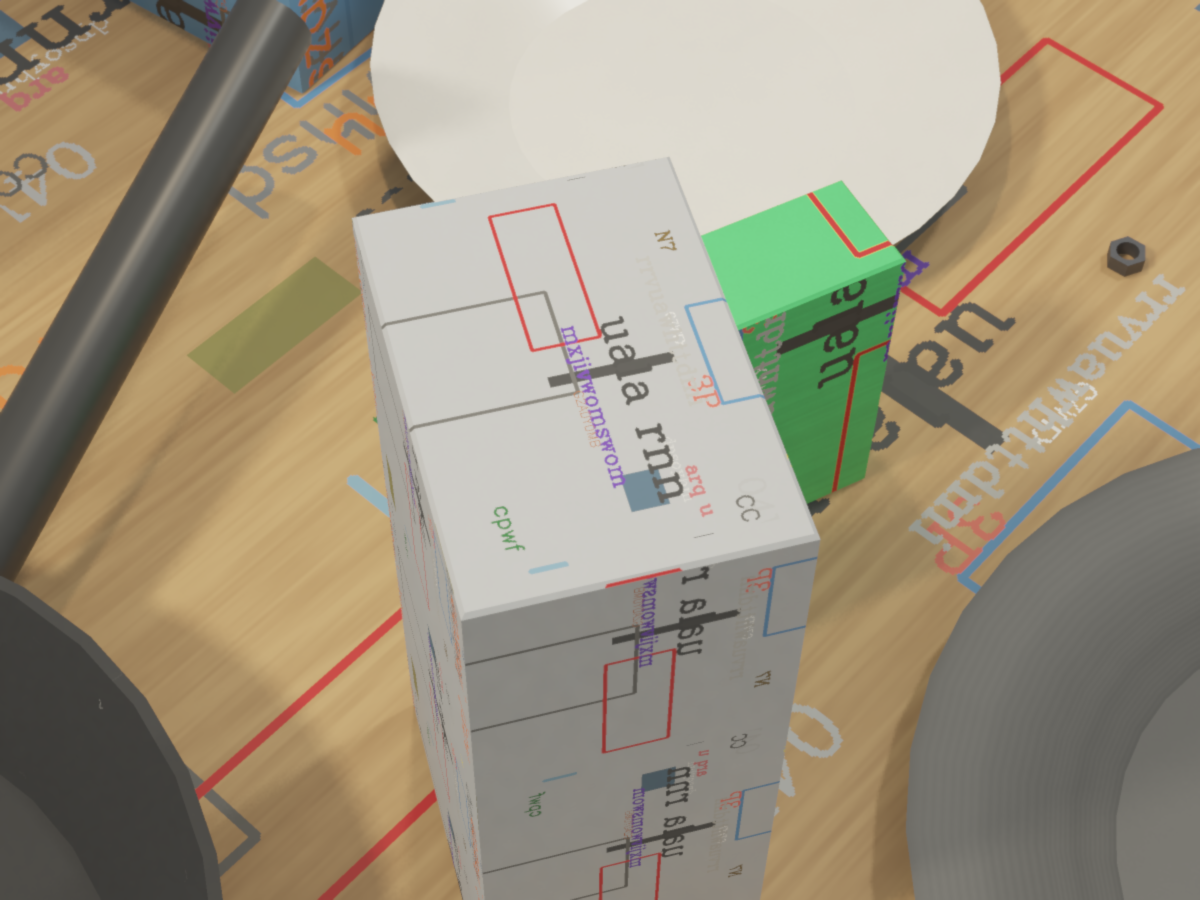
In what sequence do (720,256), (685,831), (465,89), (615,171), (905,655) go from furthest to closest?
1. (465,89)
2. (905,655)
3. (720,256)
4. (685,831)
5. (615,171)

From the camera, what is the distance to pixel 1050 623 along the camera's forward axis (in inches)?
20.60

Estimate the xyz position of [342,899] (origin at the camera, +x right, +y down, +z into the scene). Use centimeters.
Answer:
(-5.9, 10.3, 49.4)

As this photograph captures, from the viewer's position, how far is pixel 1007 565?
53.0 centimetres

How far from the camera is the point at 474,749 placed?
0.367 m

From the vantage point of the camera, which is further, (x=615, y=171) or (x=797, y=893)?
(x=797, y=893)

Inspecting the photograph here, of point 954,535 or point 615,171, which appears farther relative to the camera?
point 954,535

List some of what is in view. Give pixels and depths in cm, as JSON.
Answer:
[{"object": "nut", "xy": [1128, 249], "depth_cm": 60.7}]

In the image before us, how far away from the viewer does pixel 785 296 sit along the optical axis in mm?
485

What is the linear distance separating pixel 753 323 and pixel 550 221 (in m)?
0.111

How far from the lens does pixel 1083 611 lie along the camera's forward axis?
52.6 cm

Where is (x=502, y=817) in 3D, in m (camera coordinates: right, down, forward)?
(-0.018, 0.066, 0.391)

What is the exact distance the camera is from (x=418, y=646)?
0.453 meters

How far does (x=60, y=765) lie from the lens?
1.619ft

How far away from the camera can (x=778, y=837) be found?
504 millimetres

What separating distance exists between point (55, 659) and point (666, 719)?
0.173m

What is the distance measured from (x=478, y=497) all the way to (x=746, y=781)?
9.4 centimetres

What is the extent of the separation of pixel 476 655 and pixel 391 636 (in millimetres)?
195
